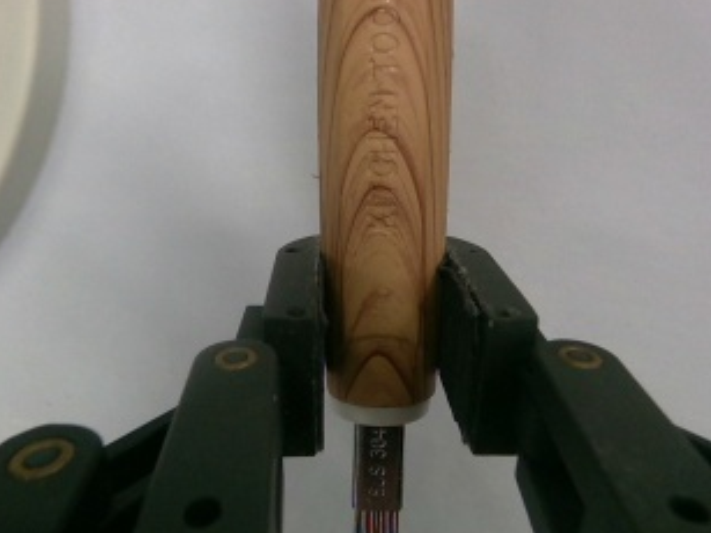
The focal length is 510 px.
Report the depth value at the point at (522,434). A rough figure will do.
About 8 cm.
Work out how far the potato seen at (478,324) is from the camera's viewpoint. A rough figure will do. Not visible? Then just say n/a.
n/a
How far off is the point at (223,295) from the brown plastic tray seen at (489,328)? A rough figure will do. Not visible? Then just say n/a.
n/a
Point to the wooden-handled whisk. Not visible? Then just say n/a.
(385,195)
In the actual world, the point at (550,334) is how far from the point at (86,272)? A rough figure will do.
About 13 cm.
